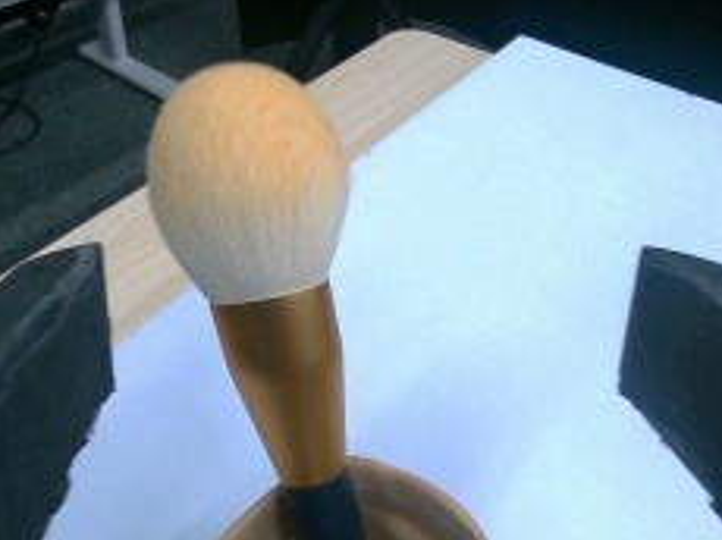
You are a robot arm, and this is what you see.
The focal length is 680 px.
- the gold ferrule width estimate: 2.3 cm.
